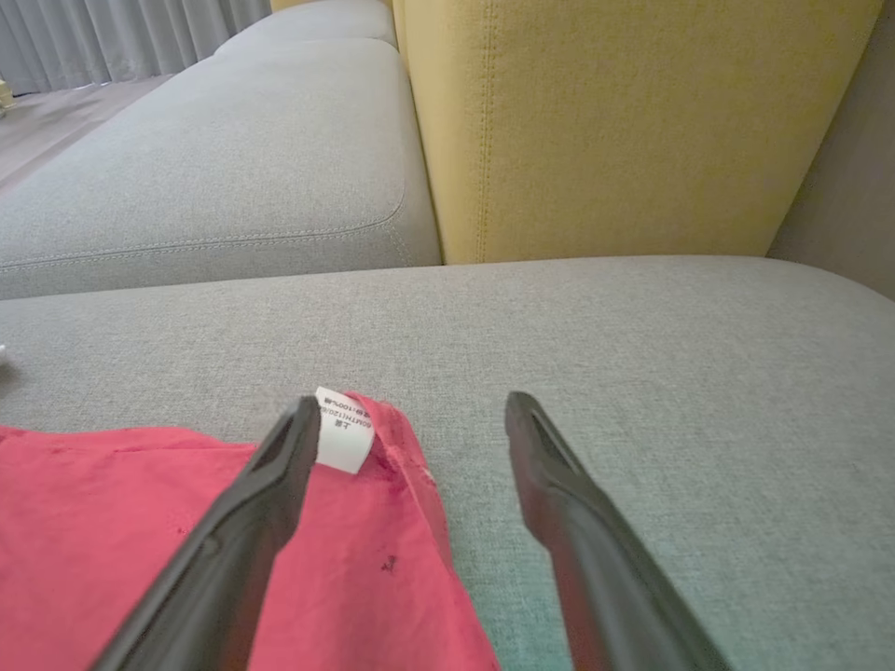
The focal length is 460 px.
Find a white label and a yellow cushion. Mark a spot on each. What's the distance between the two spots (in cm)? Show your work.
White label: pixel (342, 430), depth ≈ 16.6 cm
Yellow cushion: pixel (630, 120), depth ≈ 33.1 cm
Difference across the image ≈ 27.8 cm
Depth difference = 33.1 - 16.6 = 16.5 cm
Total distance = √(difference across the image² + depth difference²) = √(27.8² + 16.5²) = 32.3 cm
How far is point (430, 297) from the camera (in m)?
0.286
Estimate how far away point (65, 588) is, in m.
0.147
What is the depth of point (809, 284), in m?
0.291
